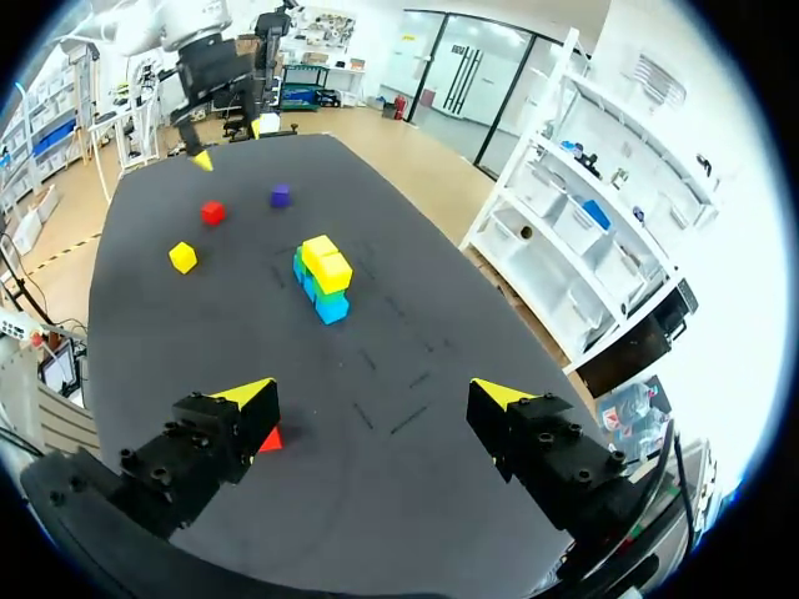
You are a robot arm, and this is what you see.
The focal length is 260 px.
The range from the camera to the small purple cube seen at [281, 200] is 45.0 centimetres.
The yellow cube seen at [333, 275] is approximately 3.7 centimetres in width.
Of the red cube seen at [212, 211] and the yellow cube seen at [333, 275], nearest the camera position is the yellow cube.
